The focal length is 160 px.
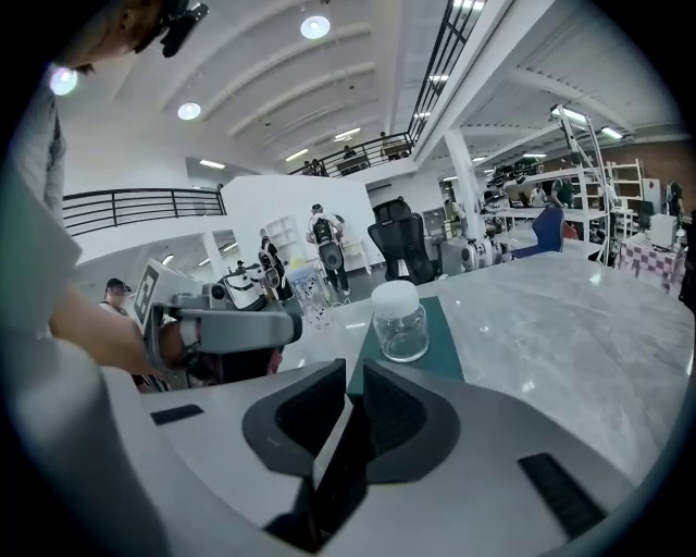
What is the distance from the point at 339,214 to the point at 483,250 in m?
3.059

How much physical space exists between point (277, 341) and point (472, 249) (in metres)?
2.632

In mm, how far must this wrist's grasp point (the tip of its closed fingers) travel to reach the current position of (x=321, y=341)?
387

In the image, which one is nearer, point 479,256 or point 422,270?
point 422,270

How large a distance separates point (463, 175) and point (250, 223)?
197.86 inches

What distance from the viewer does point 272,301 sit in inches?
155.69

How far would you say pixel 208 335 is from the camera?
0.300ft

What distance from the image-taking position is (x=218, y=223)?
12.053 feet

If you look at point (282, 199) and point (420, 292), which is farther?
point (282, 199)

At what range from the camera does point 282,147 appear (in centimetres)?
574.9

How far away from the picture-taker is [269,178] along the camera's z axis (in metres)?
3.564

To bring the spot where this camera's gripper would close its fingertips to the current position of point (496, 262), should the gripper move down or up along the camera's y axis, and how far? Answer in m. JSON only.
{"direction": "up", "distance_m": 0.322}

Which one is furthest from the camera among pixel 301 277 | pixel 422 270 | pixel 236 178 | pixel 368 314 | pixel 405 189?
pixel 405 189

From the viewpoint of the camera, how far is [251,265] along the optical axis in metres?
4.039

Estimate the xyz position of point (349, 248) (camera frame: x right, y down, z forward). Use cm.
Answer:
(-1.5, -74.5, 374.8)

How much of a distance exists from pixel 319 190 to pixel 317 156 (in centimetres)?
448.8

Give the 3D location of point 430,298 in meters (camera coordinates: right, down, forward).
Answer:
(0.186, 0.042, 0.361)

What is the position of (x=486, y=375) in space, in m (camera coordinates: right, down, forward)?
(0.224, 0.156, 0.201)

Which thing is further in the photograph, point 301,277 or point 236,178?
point 236,178

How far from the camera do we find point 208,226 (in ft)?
11.119

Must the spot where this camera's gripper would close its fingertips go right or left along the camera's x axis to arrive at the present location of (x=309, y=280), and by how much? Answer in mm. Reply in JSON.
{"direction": "left", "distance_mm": 106}

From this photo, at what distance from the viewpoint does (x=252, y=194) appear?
3703 mm

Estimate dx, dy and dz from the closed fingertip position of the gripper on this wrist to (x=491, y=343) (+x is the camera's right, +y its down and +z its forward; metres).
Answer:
(0.283, 0.070, 0.146)

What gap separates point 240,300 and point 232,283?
1.524 feet

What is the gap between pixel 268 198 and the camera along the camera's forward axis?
3.715 meters

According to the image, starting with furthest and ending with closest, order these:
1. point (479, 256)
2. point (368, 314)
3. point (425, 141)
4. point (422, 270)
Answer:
point (425, 141)
point (479, 256)
point (422, 270)
point (368, 314)

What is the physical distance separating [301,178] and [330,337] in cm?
425.0
